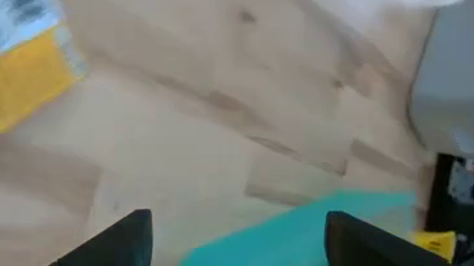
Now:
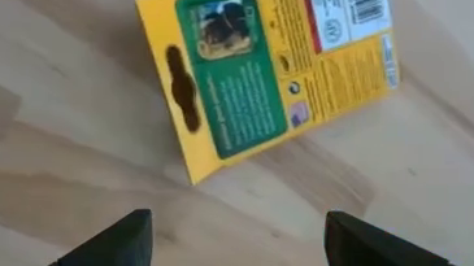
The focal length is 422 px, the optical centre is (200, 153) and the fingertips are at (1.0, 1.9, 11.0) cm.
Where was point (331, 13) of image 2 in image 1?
out of view
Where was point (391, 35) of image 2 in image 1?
[66, 28]
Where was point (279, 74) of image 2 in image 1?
out of view
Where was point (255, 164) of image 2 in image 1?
out of view
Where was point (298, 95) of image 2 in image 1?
out of view
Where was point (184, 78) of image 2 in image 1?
out of view
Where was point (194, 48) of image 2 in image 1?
out of view
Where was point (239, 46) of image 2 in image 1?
out of view
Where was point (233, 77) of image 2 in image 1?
out of view
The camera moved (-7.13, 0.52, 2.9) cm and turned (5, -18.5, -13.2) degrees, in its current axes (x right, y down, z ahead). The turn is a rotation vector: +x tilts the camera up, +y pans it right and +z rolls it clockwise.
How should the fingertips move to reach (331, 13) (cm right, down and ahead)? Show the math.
Same point in image 1: out of view, so can't triangulate
Depth ~ 17.5 cm
Right of the camera = (x - centre x) * depth / focal length = (331 - 200) * 17.5 / 422 = 5.4 cm
Down from the camera = (y - centre y) * depth / focal length = (13 - 153) * 17.5 / 422 = -5.8 cm
Offset = (right, down, depth) - fingertips = (5.4, -5.8, 17.5) - (1.0, 1.9, 11.0) = (4.4, -7.7, 6.5) cm
If I closed now, would that point be between the fingertips? no
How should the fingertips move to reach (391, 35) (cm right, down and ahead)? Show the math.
Same point in image 1: (66, 28)
Lens distortion: small
Without the rotation = (66, 28) rotated by (-5, 18.5, 13.2) degrees = (232, 61)
Shift in x = 232 - 391 = -159 px
Pixels from centre = 232 - 200 = 32 px
Depth = (focal length * move right - pixels from centre * move ahead) / shift = (422 * (-7.13) - 32 * 2.9) / (-159) = (-3008.86 - 92.8) / (-159) = -3101.66 / (-159) = 19.5 cm
Right of the camera = (x - centre x) * depth / focal length = (391 - 200) * 19.5 / 422 = 8.8 cm
Down from the camera = (y - centre y) * depth / focal length = (35 - 153) * 19.5 / 422 = -5.5 cm
Offset = (right, down, depth) - fingertips = (8.8, -5.5, 19.5) - (1.0, 1.9, 11.0) = (7.8, -7.4, 8.5) cm
If I closed now, would that point be between the fingertips? no
